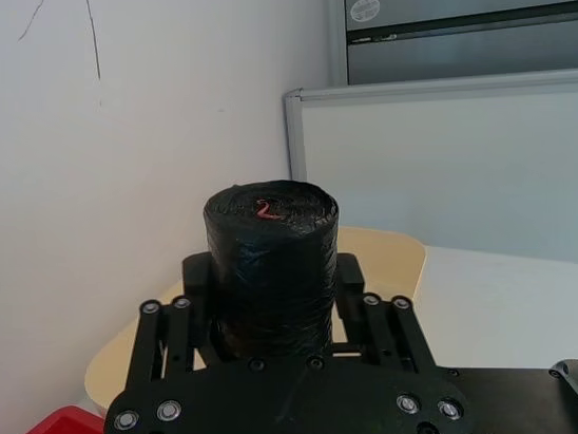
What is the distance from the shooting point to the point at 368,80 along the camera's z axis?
94.5 centimetres

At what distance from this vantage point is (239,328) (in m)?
0.150

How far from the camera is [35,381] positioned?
36.3 centimetres

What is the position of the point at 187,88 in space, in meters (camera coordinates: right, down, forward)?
(-0.124, -0.156, 0.504)

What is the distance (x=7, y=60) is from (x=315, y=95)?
495mm

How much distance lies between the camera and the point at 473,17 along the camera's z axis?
32.96 inches

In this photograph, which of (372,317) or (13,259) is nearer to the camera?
(372,317)

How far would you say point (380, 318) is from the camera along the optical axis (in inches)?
5.94

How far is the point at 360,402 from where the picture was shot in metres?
0.106

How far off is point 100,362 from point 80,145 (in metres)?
0.204

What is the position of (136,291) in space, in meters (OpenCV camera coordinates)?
(-0.179, 0.088, 0.475)

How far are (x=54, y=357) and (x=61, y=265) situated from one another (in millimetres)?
89

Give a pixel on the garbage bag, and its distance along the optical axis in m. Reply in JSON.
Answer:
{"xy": [270, 251], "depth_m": 0.137}

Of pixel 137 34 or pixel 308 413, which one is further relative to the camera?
pixel 137 34

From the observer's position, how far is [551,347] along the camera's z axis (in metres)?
0.477

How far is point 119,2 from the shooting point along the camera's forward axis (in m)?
0.397

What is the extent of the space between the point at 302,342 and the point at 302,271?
0.088 feet

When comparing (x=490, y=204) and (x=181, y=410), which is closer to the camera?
(x=181, y=410)
